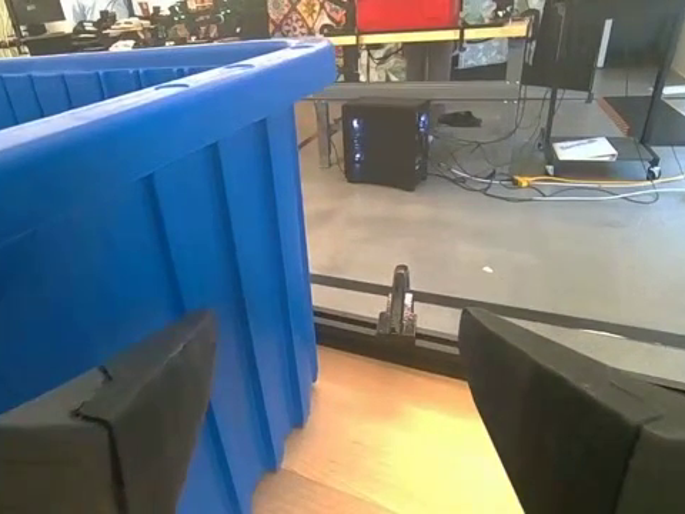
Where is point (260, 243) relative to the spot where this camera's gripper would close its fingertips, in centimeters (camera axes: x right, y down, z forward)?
(-3.0, -2.3, 5.8)

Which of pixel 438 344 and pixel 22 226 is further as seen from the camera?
pixel 438 344

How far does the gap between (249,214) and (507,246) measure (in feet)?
7.19

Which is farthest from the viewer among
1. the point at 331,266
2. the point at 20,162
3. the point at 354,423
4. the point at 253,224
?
the point at 331,266

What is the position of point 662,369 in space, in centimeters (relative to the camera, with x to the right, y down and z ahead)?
(99.0, 34.8, 152.6)

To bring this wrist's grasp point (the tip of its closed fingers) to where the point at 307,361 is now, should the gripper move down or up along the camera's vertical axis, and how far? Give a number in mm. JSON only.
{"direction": "down", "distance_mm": 37}

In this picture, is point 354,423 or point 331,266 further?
point 331,266

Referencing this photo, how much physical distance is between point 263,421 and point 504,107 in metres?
2.98

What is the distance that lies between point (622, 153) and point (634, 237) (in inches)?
37.88

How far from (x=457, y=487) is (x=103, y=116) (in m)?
0.23

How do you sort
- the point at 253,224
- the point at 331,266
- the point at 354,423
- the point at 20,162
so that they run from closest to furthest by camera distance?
the point at 20,162, the point at 253,224, the point at 354,423, the point at 331,266

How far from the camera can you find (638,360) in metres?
1.57

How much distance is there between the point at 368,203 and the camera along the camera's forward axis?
2688 millimetres

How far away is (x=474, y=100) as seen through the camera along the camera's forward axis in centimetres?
275.2

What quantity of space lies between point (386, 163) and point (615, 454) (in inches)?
111.27

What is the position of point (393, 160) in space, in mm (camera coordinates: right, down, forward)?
(294, -574, 2788)

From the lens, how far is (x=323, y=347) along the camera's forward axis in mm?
328

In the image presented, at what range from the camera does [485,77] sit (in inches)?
113.80

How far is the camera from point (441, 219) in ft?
8.08

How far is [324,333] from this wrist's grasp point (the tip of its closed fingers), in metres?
0.22

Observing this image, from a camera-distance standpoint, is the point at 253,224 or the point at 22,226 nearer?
the point at 22,226

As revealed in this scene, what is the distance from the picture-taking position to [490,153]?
2996 millimetres

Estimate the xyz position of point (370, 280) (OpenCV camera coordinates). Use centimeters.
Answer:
(11.3, 10.0, 200.0)

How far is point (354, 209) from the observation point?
8.605 feet

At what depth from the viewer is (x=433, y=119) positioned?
9.465ft

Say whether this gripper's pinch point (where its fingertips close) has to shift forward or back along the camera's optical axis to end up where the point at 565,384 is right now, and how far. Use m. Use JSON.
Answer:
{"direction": "back", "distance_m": 0.035}

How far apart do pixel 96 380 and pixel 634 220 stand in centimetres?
272.5
